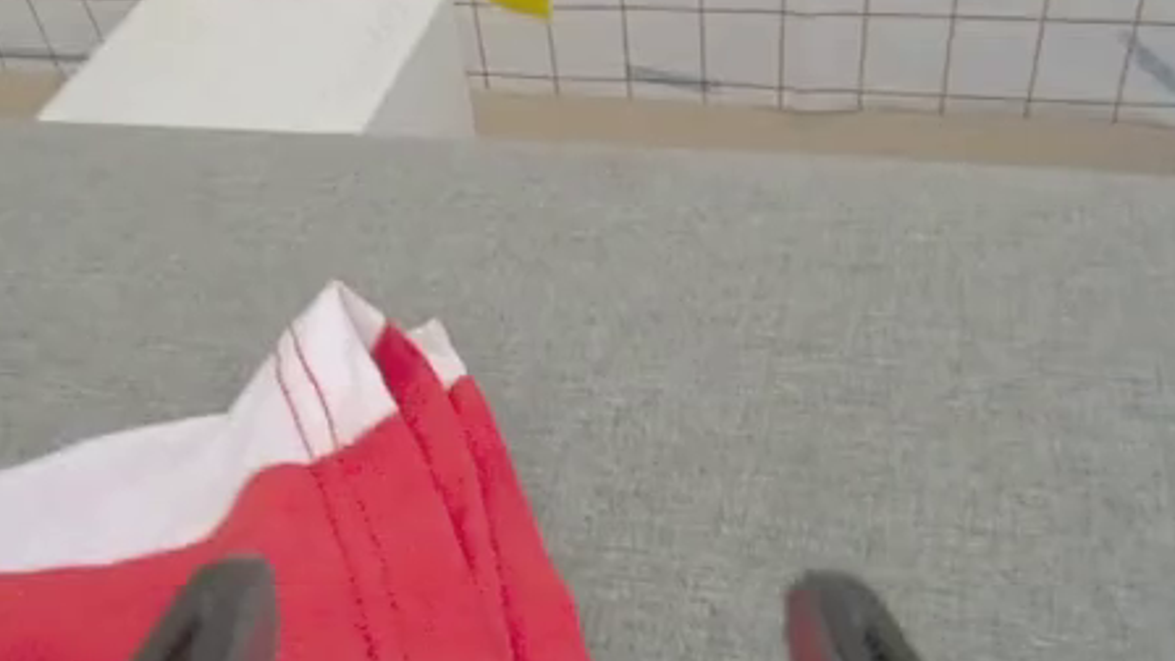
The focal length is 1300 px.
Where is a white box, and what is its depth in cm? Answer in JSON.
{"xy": [271, 64], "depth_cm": 79.8}
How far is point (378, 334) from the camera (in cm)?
23.2
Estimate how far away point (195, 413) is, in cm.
25.8
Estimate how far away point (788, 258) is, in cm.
27.4
